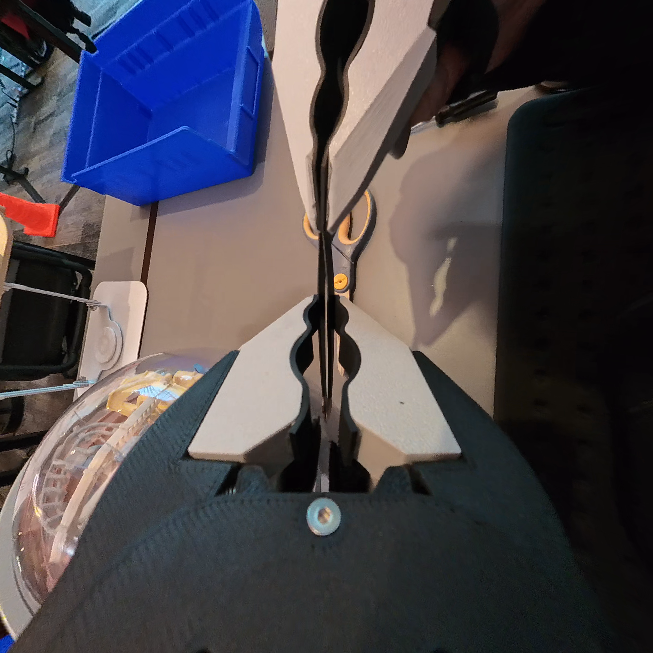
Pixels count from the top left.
Say how far the spot at pixel 628,502 is from the spot at pixel 252,131. Use inches.
19.4 inches
Say how far the spot at pixel 122,453 is from the spot at pixel 210,133. Use inches.
18.0 inches
Say how far the spot at pixel 205,83 is from the spot at pixel 4,430. Use inches.
134.7 inches
How far away from the viewer does the spot at pixel 4,430 sit? Use inches.
91.8 inches
Camera distance of the spot at pixel 580,128? Use inches.
8.0 inches
Give the depth of the spot at pixel 210,133 relative to the camera. Use inches.
16.5 inches
Tell me which of the spot at pixel 205,83 and the spot at pixel 122,453 is more distant from the lens.
the spot at pixel 205,83
I need to know: is the spot at pixel 628,502 over 2.7 inches from the camera?
yes
